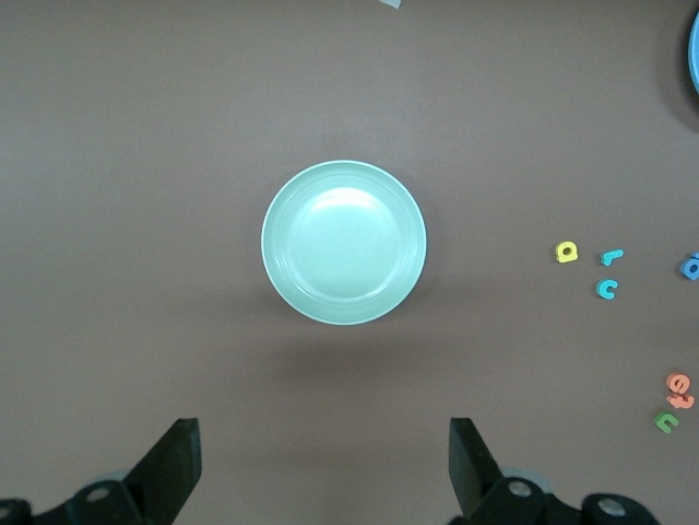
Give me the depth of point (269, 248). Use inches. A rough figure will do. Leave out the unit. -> 20
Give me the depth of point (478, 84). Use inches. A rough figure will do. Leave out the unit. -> 20
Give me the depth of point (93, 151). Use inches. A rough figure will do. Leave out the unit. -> 20
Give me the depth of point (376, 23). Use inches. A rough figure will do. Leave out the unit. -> 20
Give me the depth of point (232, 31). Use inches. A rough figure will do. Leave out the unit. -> 20
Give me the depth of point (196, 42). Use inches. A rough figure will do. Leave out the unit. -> 20
